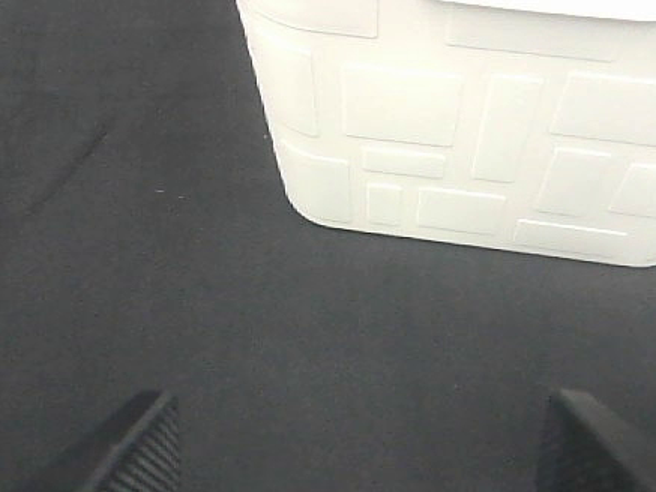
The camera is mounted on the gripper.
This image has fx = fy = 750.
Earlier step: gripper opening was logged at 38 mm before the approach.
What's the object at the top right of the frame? It's a white plastic-looking bin or basket with a raised pattern of rectangles on its side.
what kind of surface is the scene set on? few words Dark, black cloth-like surface
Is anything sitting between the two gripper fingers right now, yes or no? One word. No
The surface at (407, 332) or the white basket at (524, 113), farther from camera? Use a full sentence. Between the surface at (407, 332) and the white basket at (524, 113), the object deeper in the scene is the surface at (407, 332).
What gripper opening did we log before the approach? The logged gripper opening was 38 mm.
